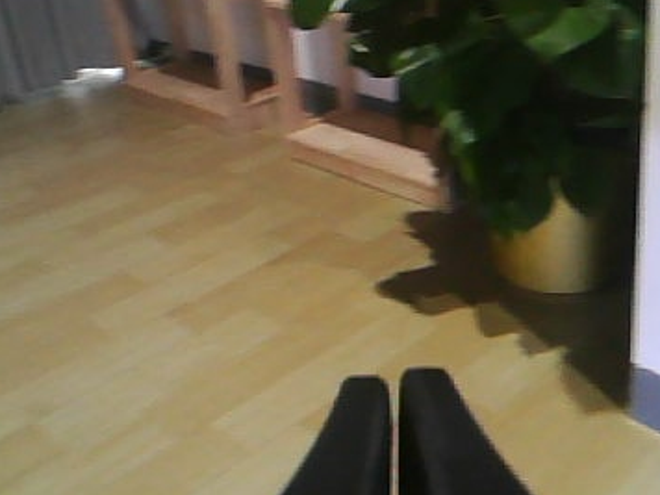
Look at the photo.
### Say the depth of the spot at pixel (321, 291). (Unit: feet)
About 6.6 ft.

### Which sits closer to the camera, the spot at pixel (266, 130) or the spot at pixel (12, 403), in this frame?
The spot at pixel (12, 403).

### Measure how much further back the spot at pixel (575, 332) is relative to the spot at pixel (342, 442). (Unit: feet)
About 5.6 ft.

